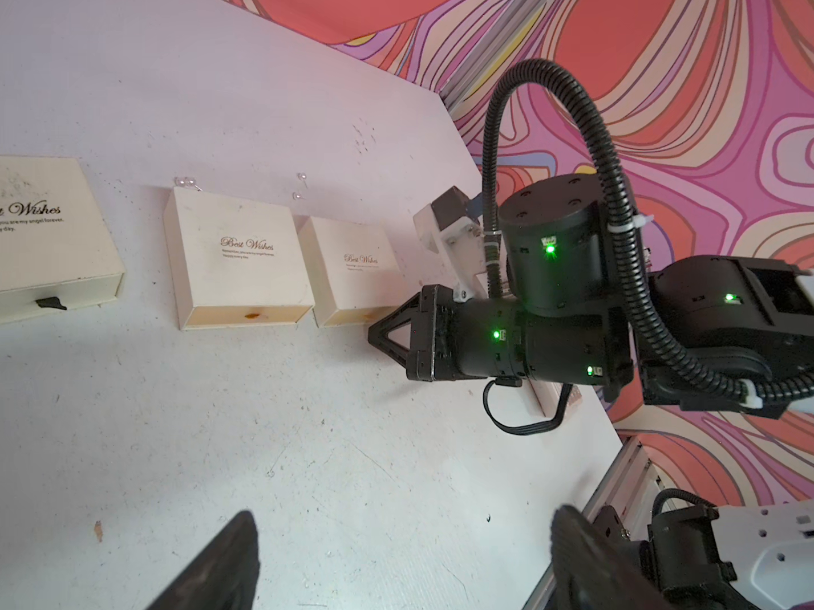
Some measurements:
Q1. How far in front of the end effector tip, along its axis, is the box at 4,223? [centimetres] Answer in JSON.
A1. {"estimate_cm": 13.8}

Q2. How much should the hand move in the plane normal to the approach direction to point right at the box at 4,223? [centimetres] Answer in JSON. Positive means right and down.
A2. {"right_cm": -20.9, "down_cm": -3.8}

